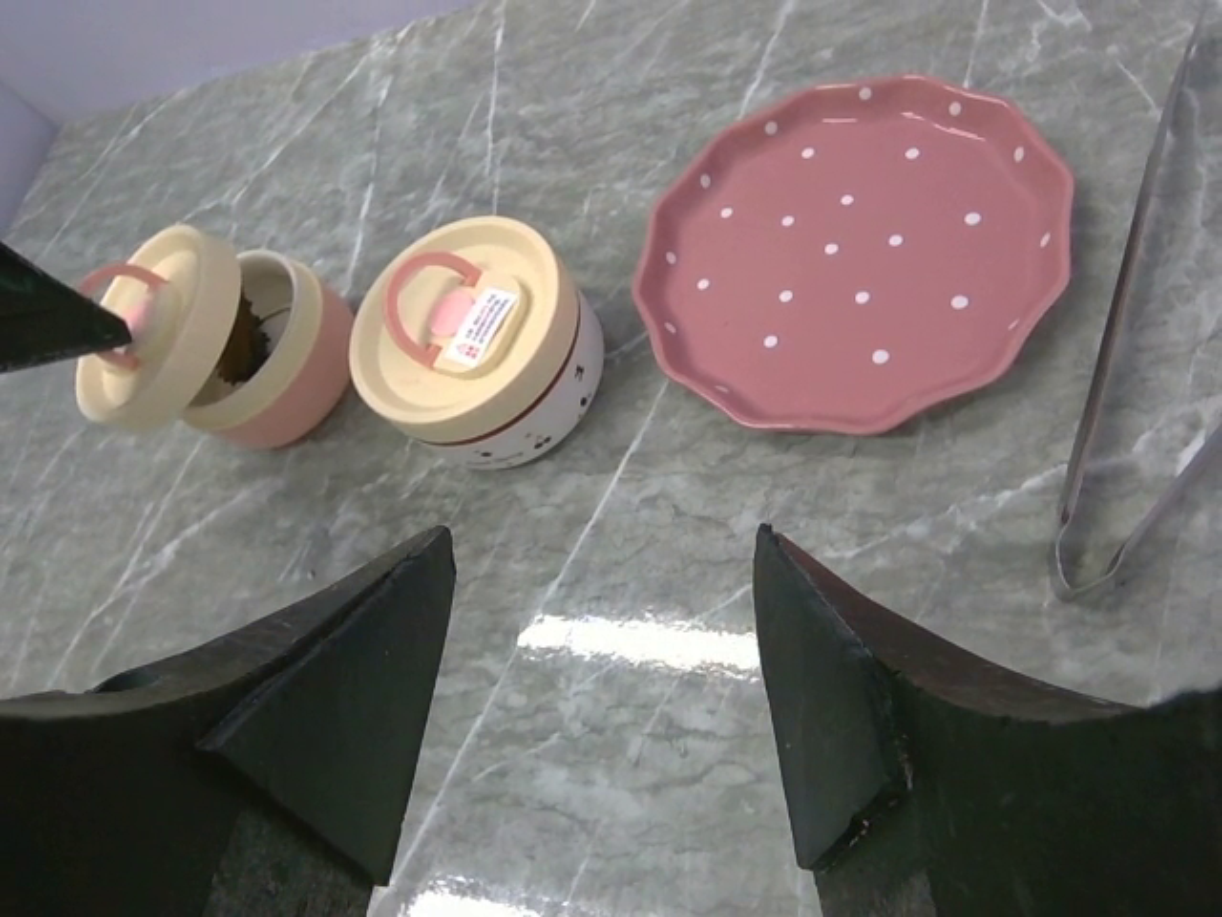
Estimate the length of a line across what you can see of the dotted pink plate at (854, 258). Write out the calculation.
Physical size ~ 19.3 cm
Edges: (653, 349), (1060, 161)
Size in the image = sqrt((1060 - 653)**2 + (349 - 161)**2) = 448 px
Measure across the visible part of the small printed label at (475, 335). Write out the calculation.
Physical size ~ 4.0 cm
Edges: (459, 363), (501, 291)
Size in the image = sqrt((501 - 459)**2 + (363 - 291)**2) = 83 px
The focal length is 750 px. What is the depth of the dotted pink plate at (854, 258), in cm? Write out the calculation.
Depth = focal length * physical size / size in the image = 750 * 19.3 / 448 = 32.3 cm
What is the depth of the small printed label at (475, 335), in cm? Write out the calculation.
Depth = focal length * physical size / size in the image = 750 * 4.0 / 83 = 36.1 cm
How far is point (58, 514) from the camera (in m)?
0.522
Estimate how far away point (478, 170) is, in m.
0.495
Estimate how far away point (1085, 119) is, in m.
0.347
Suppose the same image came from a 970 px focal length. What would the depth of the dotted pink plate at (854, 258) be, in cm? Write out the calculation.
Depth = focal length * physical size / size in the image = 970 * 19.3 / 448 = 41.8 cm
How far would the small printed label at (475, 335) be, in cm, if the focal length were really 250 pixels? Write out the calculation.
Depth = focal length * physical size / size in the image = 250 * 4.0 / 83 = 12.0 cm
